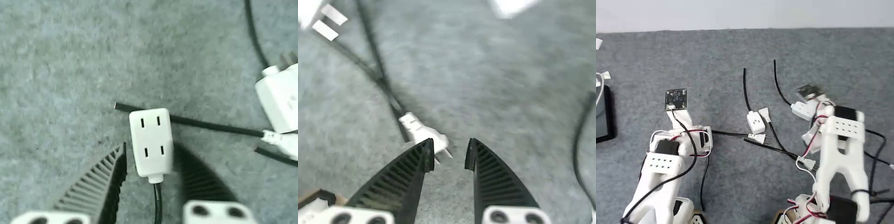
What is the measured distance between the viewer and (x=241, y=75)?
19.4cm

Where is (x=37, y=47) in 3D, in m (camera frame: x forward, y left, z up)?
(0.172, 0.090, 0.053)

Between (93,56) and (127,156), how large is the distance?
88mm

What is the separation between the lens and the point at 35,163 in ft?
0.53

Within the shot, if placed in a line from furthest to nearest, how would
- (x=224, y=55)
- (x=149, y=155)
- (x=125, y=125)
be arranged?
(x=224, y=55)
(x=125, y=125)
(x=149, y=155)

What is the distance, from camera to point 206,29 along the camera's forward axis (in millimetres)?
195

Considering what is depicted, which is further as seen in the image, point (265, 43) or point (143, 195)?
point (265, 43)

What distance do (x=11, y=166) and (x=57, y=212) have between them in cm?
10.9

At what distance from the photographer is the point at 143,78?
0.591 ft

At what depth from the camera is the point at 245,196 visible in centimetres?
18.0

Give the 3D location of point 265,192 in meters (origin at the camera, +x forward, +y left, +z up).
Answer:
(0.183, -0.102, -0.069)

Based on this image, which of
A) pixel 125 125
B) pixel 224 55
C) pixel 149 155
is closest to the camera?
pixel 149 155

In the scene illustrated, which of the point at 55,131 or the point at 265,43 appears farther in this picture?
the point at 265,43

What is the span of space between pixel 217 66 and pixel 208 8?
57 millimetres

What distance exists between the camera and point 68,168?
16.3 centimetres

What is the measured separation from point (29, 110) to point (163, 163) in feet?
0.37

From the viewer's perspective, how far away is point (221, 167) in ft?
0.59

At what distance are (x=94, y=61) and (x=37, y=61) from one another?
44 mm

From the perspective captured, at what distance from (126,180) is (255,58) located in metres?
0.16

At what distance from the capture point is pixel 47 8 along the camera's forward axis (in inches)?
6.97

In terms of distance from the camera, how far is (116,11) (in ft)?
0.61

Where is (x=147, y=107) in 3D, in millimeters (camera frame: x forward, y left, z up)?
(178, 1, 4)

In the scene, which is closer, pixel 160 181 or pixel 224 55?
pixel 160 181
